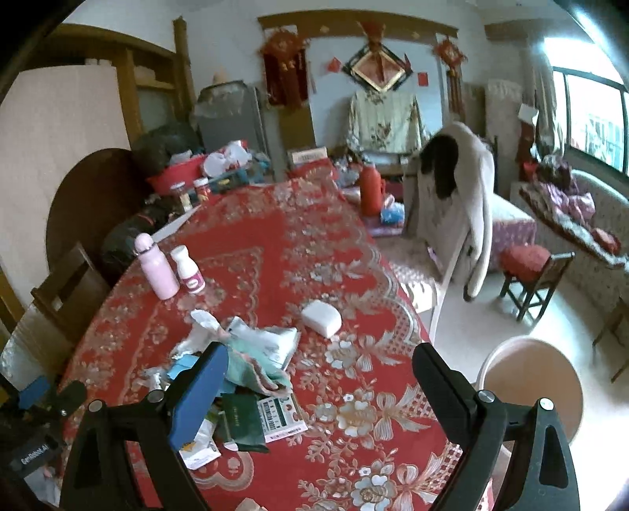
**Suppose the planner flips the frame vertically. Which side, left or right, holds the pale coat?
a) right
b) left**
a

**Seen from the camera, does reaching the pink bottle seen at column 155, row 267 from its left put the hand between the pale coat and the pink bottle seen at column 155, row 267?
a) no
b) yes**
a

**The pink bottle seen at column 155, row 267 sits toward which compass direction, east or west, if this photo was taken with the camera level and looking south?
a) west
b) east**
b

